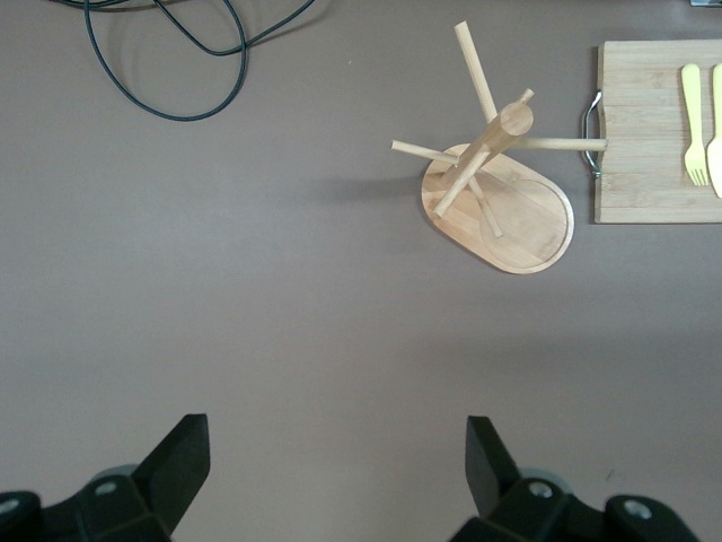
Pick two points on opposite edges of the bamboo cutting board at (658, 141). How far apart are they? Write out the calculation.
True size ≈ 23.5 cm
Edge pixels: (658, 42), (658, 221)
Apparent size = 221 − 42 = 179 px
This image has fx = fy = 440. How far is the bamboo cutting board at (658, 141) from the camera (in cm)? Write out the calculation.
Depth = focal length × true size ÷ apparent size = 440 × 23.5 ÷ 179 = 57.8 cm
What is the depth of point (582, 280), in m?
0.60
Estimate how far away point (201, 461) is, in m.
0.15
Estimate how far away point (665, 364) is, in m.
0.61
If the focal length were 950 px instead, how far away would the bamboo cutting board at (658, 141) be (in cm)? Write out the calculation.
Depth = focal length × true size ÷ apparent size = 950 × 23.5 ÷ 179 = 124.7 cm
